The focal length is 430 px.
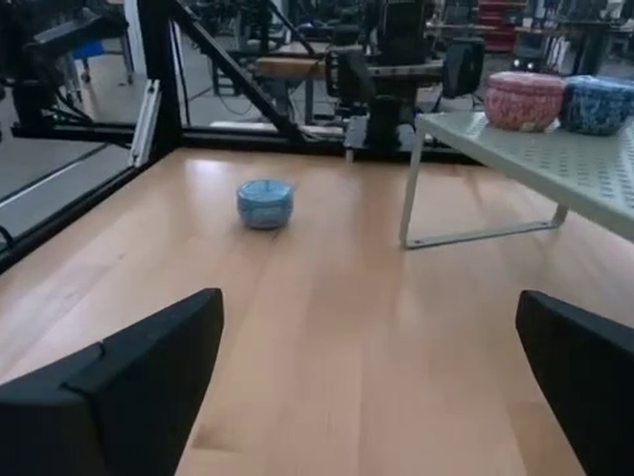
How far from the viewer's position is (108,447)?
6.4 cm

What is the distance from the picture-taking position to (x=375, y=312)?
0.35 metres

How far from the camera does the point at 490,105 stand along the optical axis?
1.187 feet

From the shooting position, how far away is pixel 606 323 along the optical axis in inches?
3.23

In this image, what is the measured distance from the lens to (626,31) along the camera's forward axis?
3.80 metres

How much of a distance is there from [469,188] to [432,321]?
1.046 feet

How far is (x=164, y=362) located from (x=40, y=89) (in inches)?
33.31

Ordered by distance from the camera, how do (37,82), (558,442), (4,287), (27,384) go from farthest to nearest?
(37,82) → (4,287) → (558,442) → (27,384)

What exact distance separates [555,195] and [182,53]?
25.44 inches

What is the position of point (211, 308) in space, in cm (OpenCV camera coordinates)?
(-2.4, 1.6, 10.0)

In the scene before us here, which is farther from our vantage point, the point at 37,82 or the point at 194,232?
the point at 37,82

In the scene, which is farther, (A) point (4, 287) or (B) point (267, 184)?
(B) point (267, 184)

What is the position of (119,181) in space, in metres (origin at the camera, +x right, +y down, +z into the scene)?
(-0.268, -0.077, 0.596)

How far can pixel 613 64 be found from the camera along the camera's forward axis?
3943 mm

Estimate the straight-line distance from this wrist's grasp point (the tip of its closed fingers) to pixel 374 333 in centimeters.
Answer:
22.9

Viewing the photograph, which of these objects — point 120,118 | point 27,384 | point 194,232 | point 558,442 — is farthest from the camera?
point 120,118

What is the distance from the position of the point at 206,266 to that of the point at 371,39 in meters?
0.34

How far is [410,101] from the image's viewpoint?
0.65m

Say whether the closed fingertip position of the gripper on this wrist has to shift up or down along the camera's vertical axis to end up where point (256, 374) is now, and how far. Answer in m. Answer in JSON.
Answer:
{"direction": "down", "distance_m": 0.073}

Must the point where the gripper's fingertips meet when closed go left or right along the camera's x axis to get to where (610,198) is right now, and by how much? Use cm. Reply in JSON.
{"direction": "right", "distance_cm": 14.6}

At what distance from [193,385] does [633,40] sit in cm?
504.7

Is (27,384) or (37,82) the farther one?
(37,82)

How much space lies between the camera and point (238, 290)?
379mm

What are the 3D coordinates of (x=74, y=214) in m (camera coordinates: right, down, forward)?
(-0.280, -0.027, 0.507)

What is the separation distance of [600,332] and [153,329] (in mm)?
83

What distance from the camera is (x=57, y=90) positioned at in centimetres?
76.2

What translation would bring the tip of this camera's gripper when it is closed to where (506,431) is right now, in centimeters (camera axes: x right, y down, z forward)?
(9.9, 9.8, 14.4)
